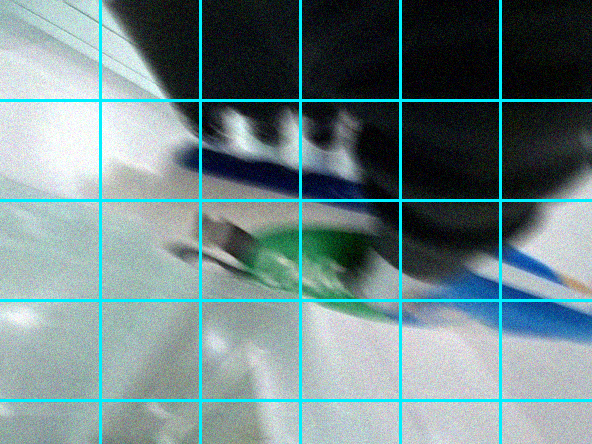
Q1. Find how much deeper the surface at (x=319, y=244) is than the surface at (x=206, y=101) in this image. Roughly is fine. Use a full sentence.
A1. The additional distance from the camera to the surface at (x=319, y=244), beyond the surface at (x=206, y=101), is 1 inch.

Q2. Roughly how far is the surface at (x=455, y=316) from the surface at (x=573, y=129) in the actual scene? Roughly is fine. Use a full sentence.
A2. The actual distance between the surface at (x=455, y=316) and the surface at (x=573, y=129) is close to 5 inches.

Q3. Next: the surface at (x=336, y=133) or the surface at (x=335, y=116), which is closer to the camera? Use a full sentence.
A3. Looking at the surface at (x=336, y=133) and the surface at (x=335, y=116), the camera sits closer to the surface at (x=335, y=116).

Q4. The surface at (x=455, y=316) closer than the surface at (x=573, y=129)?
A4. Nope

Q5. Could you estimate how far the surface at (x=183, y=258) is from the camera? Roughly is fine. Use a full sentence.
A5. The depth at the surface at (x=183, y=258) is 5 inches.

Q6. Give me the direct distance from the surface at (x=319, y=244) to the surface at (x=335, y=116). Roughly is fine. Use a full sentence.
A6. A string stretched from the surface at (x=319, y=244) to the surface at (x=335, y=116) would measure 2 inches.

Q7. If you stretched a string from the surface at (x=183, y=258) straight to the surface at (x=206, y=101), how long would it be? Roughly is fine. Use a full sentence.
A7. As the crow flies, the surface at (x=183, y=258) to the surface at (x=206, y=101) is 3 inches.

